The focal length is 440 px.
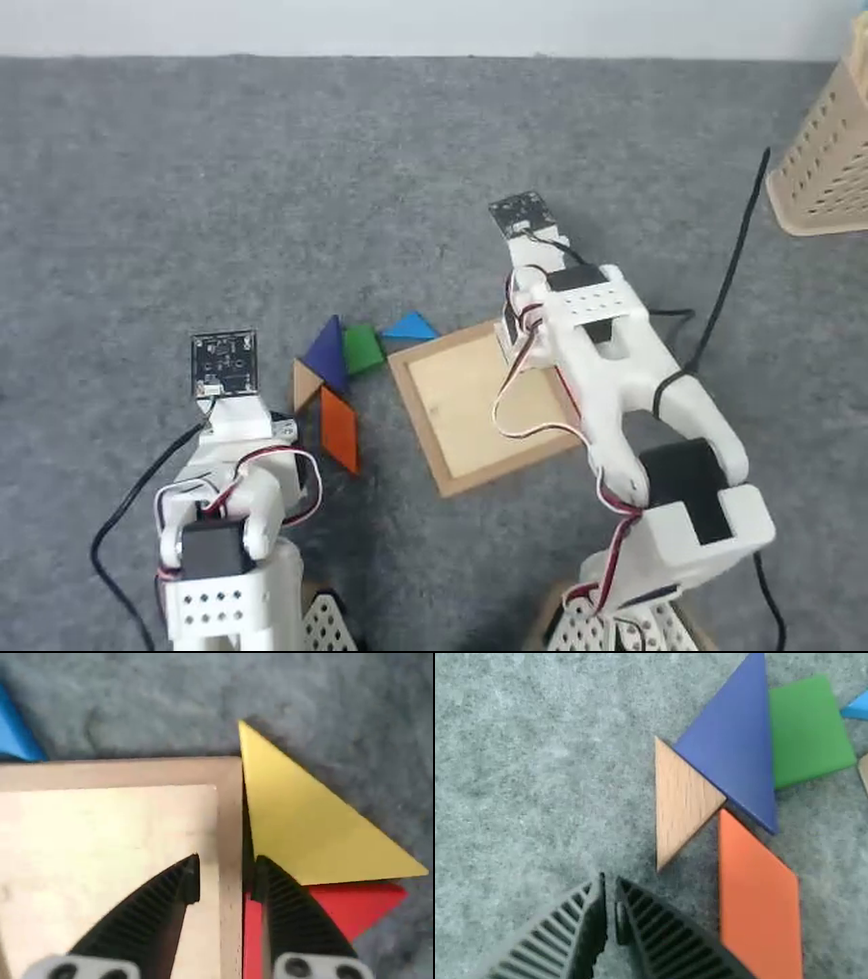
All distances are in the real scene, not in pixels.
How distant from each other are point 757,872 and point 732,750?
0.038 metres

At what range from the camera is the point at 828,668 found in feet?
0.532

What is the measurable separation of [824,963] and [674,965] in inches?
2.86

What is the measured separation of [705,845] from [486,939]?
0.247 ft

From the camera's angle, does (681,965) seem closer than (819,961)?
Yes

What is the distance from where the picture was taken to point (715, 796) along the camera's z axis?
5.38 inches

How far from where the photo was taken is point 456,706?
0.151 meters

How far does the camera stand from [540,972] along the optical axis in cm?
8.8

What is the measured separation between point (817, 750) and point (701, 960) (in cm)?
8.4

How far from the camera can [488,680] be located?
6.05 inches

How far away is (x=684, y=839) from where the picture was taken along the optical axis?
0.135 metres

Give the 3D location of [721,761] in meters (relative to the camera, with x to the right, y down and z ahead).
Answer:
(0.022, -0.017, 0.137)

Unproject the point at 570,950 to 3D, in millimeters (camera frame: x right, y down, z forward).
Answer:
(-17, 29, 94)

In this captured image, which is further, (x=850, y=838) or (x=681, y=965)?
(x=850, y=838)

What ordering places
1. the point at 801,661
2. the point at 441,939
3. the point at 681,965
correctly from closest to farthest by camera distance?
the point at 681,965, the point at 441,939, the point at 801,661

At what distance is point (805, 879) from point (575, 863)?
75 mm

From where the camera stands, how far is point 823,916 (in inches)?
5.59

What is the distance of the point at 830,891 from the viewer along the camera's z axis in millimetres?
144

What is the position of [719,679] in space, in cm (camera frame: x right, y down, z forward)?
(2.4, -4.8, 15.9)

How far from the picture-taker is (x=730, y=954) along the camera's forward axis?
0.092m

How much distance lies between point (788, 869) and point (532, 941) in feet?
0.253

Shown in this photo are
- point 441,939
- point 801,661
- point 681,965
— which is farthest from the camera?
point 801,661

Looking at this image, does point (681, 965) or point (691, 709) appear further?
point (691, 709)
